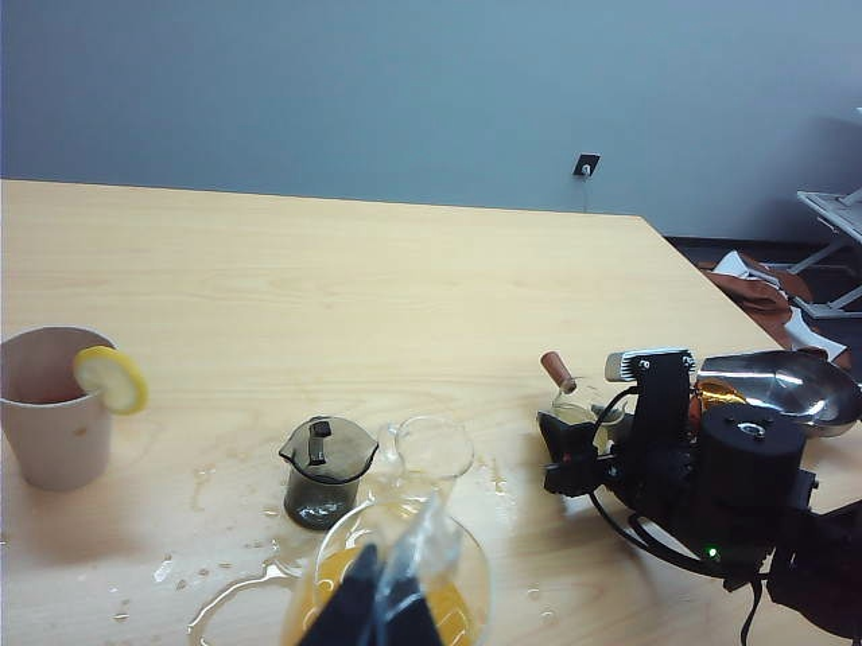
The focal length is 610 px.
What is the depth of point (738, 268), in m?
2.44
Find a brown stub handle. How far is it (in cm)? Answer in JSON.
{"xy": [552, 364], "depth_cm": 59.8}
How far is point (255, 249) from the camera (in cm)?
69.0
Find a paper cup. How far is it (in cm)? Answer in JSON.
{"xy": [55, 424], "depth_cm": 36.8}
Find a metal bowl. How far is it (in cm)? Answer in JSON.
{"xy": [798, 384], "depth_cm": 70.8}
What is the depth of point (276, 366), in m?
0.56
